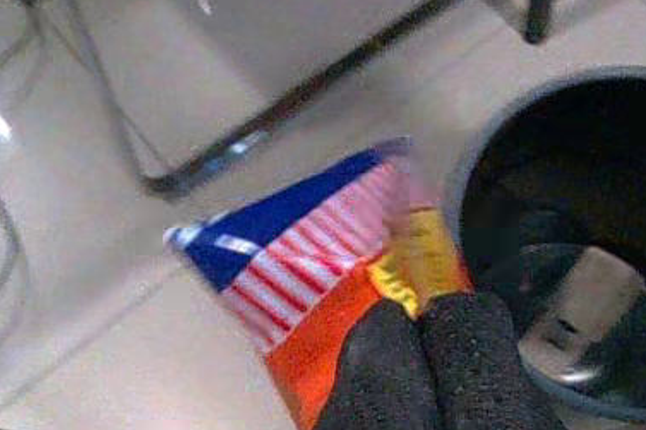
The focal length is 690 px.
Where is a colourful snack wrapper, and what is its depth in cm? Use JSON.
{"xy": [299, 261], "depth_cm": 11.6}
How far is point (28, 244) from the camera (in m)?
0.798
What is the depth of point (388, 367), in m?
0.074
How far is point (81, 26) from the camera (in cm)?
56.8
